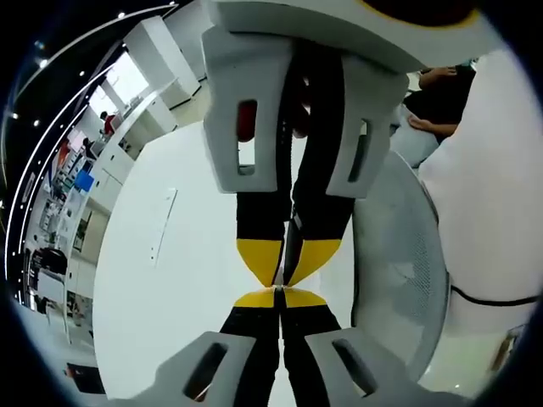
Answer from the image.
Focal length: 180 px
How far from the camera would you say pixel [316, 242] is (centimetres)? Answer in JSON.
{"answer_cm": 8.4}

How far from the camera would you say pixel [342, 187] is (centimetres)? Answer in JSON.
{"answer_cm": 7.2}

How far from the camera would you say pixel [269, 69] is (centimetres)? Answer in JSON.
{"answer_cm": 4.8}

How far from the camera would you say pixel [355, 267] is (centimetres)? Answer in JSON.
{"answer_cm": 35.7}

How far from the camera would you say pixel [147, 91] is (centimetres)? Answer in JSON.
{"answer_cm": 301.7}

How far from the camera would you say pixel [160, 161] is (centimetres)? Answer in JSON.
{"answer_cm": 74.9}

